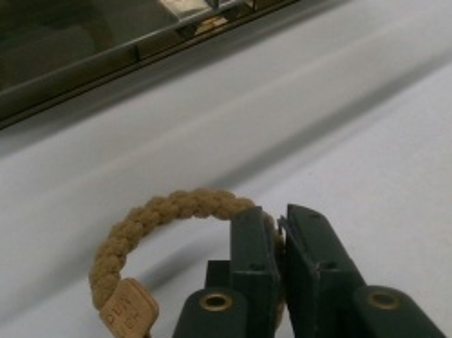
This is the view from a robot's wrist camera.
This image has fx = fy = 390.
The distance between the lens and the small stamped tag is 4 in.
